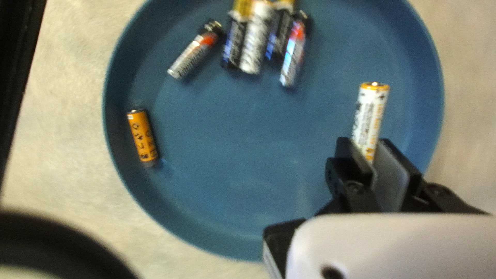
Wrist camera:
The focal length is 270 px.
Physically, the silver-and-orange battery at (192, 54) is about 5.0 centimetres in length.
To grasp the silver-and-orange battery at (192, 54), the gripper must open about 1.4 centimetres.
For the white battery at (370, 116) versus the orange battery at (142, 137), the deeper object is the orange battery.
